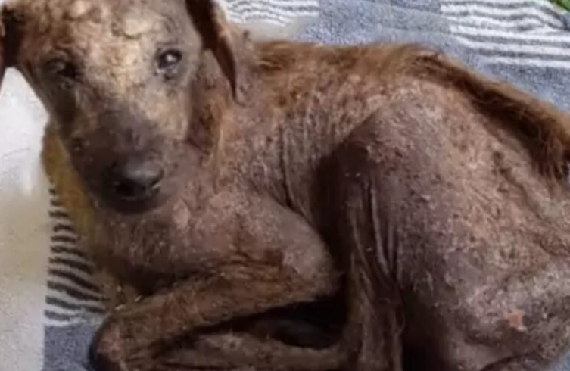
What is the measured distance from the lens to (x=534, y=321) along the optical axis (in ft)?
3.55

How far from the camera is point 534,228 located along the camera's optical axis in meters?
1.08

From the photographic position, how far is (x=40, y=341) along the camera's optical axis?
123 centimetres

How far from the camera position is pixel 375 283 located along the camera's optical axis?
1057mm

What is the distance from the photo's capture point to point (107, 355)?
1.10m

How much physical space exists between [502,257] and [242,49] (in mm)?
216

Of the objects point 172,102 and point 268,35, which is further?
point 268,35

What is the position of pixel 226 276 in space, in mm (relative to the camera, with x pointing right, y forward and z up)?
(-38, 1063, -60)

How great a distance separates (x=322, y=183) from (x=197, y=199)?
3.4 inches

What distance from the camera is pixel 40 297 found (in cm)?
124

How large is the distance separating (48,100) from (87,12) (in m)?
0.06

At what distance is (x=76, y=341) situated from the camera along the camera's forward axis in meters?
1.21

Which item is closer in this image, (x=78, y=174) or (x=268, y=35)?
(x=78, y=174)

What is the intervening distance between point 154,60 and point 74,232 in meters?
0.26

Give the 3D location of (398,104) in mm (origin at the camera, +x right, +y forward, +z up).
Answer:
(74, 1059, 53)

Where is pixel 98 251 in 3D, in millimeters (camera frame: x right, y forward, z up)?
(-127, 1105, -45)

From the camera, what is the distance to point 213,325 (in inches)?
42.7

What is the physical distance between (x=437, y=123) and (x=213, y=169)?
15 centimetres

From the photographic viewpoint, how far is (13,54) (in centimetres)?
100

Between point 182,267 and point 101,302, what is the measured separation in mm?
127
